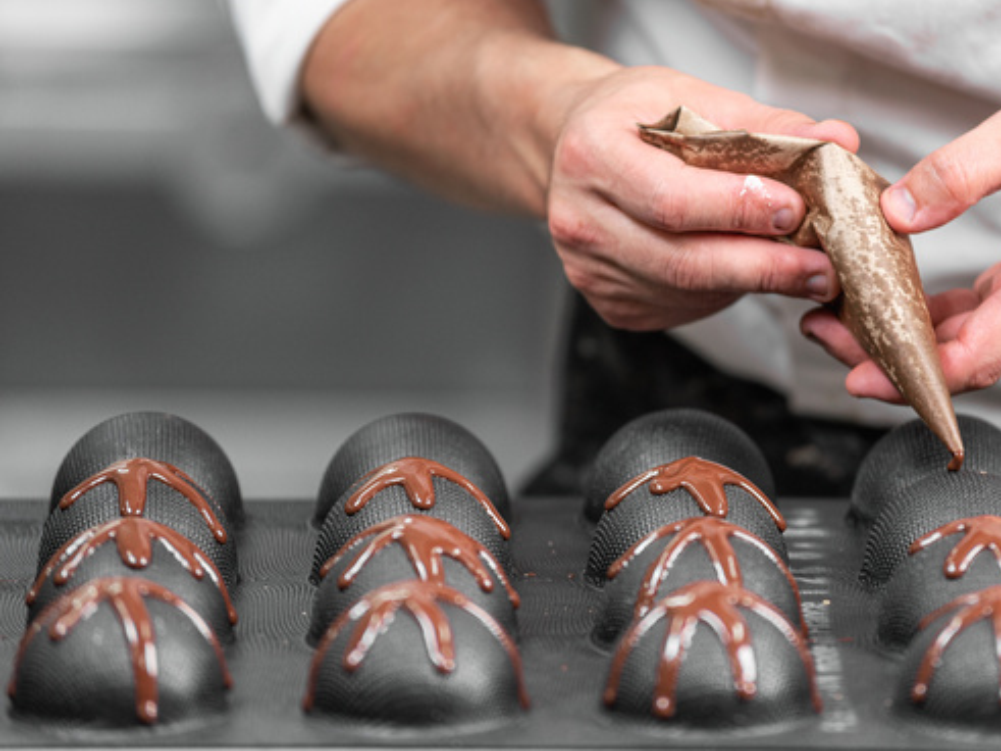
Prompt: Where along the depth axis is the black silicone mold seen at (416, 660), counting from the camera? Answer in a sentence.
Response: The camera is 692 mm from the black silicone mold seen at (416, 660).

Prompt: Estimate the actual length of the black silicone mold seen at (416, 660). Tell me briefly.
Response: Roughly 64 mm at its longest.

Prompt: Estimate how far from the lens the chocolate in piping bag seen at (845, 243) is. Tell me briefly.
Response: Approximately 811 mm.

